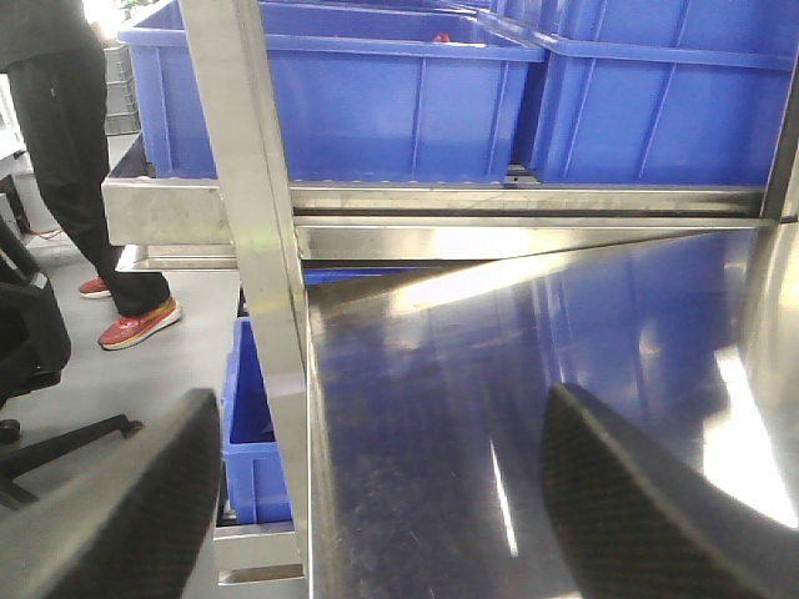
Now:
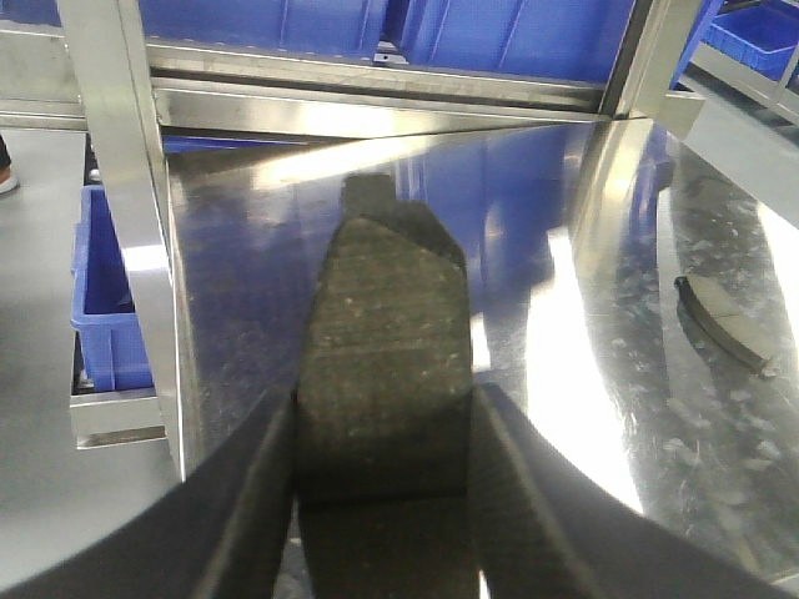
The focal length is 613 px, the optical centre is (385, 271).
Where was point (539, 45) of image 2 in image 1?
[682, 153]
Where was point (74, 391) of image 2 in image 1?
[218, 522]
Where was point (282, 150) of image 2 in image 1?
[416, 275]
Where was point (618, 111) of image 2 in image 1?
[784, 214]
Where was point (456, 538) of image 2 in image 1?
out of view
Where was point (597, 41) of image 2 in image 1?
[747, 144]
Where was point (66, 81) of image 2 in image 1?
[221, 226]
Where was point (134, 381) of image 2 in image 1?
[274, 513]
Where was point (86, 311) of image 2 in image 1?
[232, 440]
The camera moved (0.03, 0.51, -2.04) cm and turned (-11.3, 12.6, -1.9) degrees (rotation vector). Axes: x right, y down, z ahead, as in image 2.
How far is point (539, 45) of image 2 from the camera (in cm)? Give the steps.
In image 1: (682, 153)
Lens distortion: small
Without the rotation = (682, 153) rotated by (11.3, -12.6, 1.9) degrees = (546, 43)
Parallax in x = 546 - 539 = 7 px, too small to triangulate
Estimated depth ≈ 81.0 cm
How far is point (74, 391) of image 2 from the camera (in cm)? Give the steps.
In image 1: (218, 522)
Lens distortion: small
Without the rotation = (218, 522) rotated by (11.3, -12.6, 1.9) degrees = (70, 397)
Parallax in y = 397 - 391 = 6 px, too small to triangulate
Estimated depth ≈ 101.6 cm
